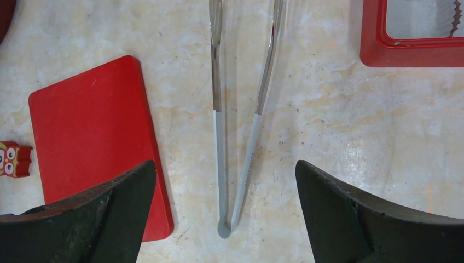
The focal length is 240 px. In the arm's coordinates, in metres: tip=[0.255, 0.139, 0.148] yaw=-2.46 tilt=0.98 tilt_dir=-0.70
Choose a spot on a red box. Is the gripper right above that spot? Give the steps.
Red box: at (387, 51)
Going straight down, the gripper lands at: (259, 159)
Gap right in the image ≈ 0.124 m
Gap up in the image ≈ 0.097 m
Image right, in the arm's axes = (cos(yaw), sin(yaw)) = (cos(-2.46), sin(-2.46)) = (-0.777, -0.630)
Image up, in the arm's axes = (-sin(yaw), cos(yaw)) = (0.630, -0.777)
Move = gap right × image right + gap up × image up = 0.124 × (-0.777, -0.630) + 0.097 × (0.630, -0.777) = (-0.035, -0.153) m
Goal = tip + move = (0.255, 0.139) + (-0.035, -0.153) = (0.220, -0.014) m
Length of the move = √((-0.035)² + (-0.153)²) = 0.157 m
Lined up (within 0.02 m)? 0.157 ≥ 0.02, so no
